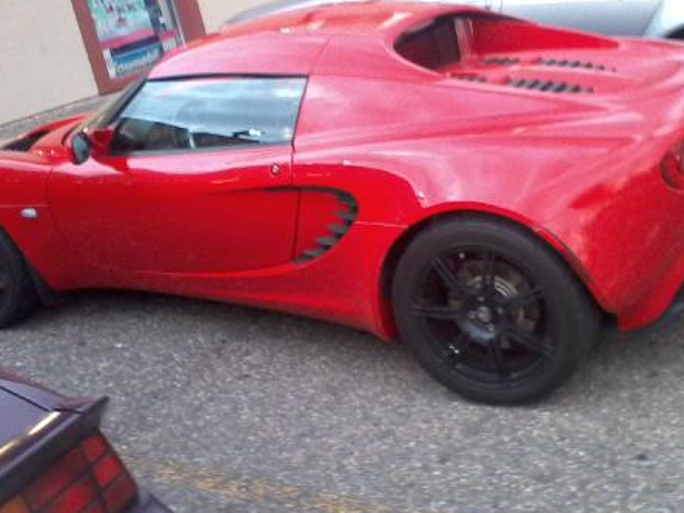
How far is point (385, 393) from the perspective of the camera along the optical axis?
3960 mm

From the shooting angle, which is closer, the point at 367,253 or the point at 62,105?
the point at 367,253

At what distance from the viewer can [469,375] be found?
3.72m

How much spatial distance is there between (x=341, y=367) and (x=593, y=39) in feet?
5.90

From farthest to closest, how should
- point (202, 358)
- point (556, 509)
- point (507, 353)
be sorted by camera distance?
point (202, 358), point (507, 353), point (556, 509)

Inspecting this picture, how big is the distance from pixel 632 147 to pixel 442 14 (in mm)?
1389

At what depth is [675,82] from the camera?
12.4 ft

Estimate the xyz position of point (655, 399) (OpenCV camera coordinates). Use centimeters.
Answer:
(108, 49, 363)

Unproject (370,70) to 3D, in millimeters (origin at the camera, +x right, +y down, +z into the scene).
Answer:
(106, -693, 3935)

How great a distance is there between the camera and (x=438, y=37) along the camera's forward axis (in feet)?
14.6

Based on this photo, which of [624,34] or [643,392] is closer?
[643,392]

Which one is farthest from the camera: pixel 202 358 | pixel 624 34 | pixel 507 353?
pixel 624 34

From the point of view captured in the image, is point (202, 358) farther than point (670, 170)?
Yes

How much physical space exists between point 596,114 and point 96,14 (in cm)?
882

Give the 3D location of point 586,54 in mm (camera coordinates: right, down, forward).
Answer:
(1027, -849, 4434)

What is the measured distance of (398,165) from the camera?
364 centimetres

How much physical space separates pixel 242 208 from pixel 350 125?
0.54 metres

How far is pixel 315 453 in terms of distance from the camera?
11.9 ft

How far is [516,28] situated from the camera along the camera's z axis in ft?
15.4

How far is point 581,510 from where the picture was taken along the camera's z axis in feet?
10.1

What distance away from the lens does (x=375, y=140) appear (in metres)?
3.76

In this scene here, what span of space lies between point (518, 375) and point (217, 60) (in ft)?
5.83

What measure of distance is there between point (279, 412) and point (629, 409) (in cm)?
127
